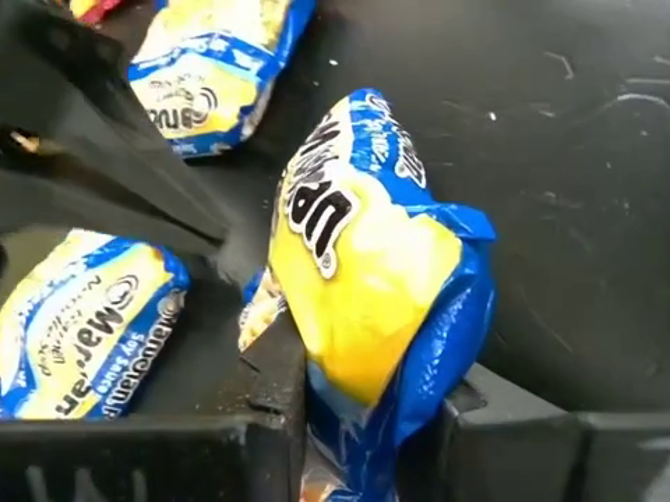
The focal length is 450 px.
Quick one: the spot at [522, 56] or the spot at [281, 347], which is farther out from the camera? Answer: spot at [522, 56]
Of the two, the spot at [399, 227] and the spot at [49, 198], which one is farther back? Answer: spot at [49, 198]
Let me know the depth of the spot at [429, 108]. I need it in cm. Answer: 20.0
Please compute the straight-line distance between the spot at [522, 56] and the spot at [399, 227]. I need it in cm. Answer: 14.9
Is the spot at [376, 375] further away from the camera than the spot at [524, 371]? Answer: No.
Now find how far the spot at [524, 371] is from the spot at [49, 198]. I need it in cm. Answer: 15.3
